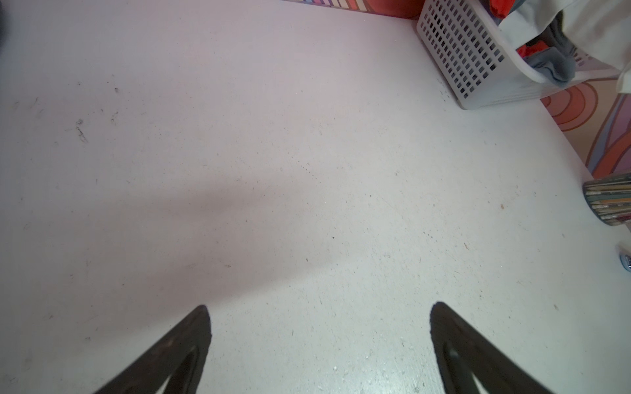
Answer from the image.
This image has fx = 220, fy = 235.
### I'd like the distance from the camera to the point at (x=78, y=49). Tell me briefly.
Close to 22.0 centimeters.

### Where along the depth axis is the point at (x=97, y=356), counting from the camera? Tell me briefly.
I'd say 15.0 centimeters.

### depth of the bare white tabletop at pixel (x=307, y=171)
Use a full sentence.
The camera is 25.0 centimeters from the bare white tabletop at pixel (x=307, y=171).

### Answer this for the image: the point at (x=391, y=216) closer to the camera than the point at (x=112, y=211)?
nope

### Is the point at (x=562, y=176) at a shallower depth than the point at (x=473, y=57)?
nope

